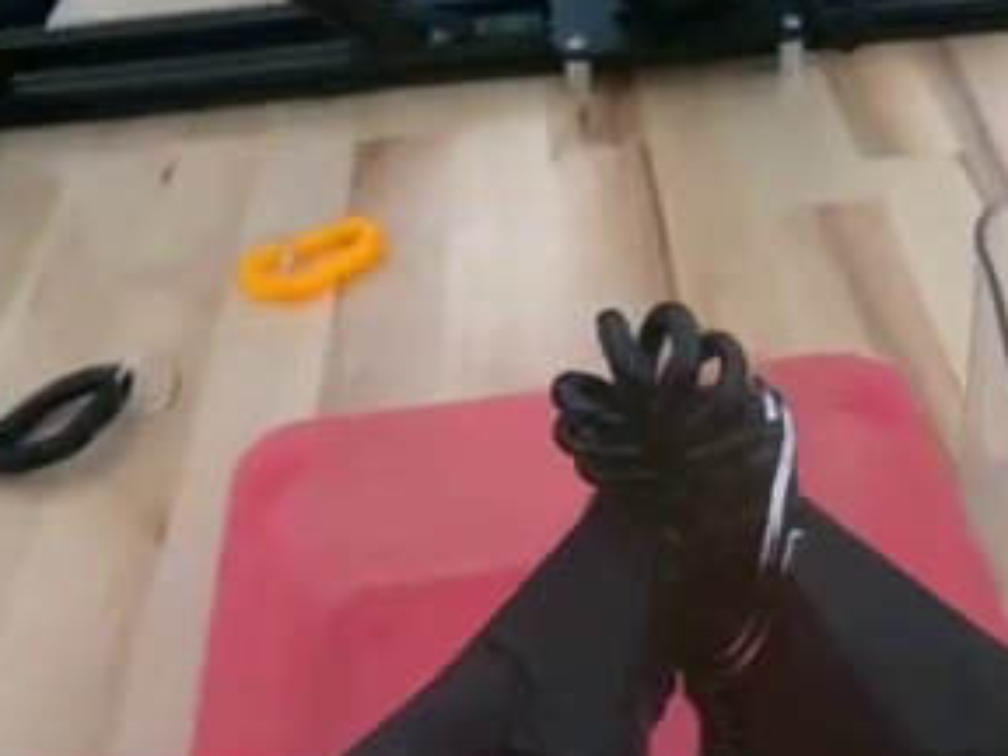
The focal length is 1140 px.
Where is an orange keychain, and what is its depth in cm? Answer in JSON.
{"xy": [295, 271], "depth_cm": 46.3}
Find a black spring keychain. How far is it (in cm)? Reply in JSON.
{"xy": [85, 397], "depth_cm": 41.5}
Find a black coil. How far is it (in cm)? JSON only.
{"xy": [659, 425], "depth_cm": 10.3}
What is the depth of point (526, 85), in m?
0.564
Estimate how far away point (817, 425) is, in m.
0.329
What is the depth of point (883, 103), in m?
0.532
